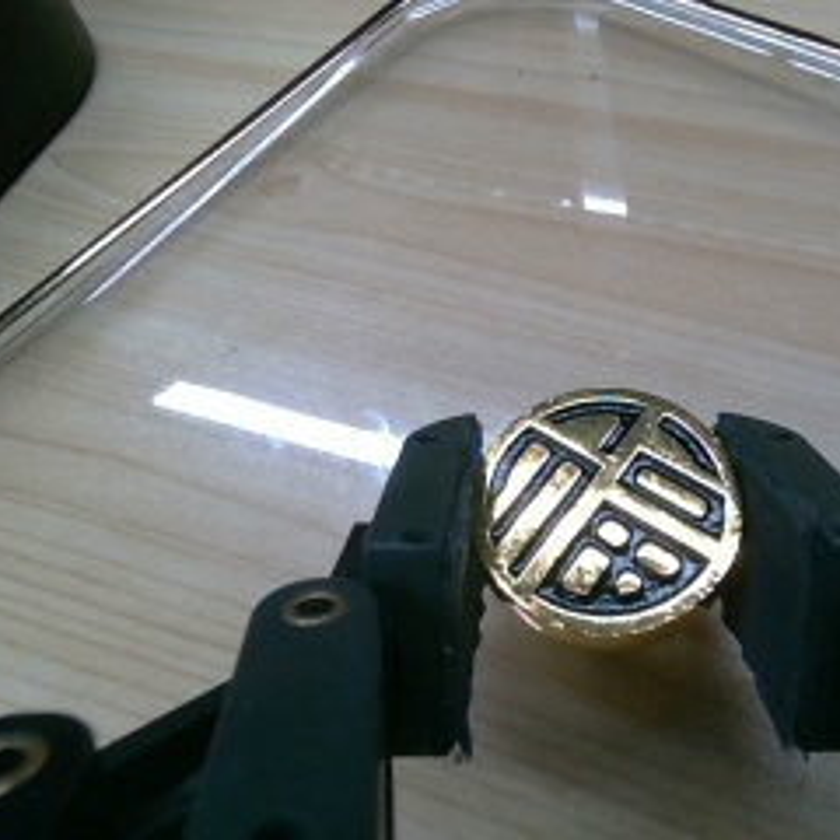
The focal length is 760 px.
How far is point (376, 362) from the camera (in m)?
0.146
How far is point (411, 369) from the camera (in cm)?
14.5
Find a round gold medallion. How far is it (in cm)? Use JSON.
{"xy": [610, 519], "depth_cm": 8.2}
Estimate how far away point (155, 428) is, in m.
0.142
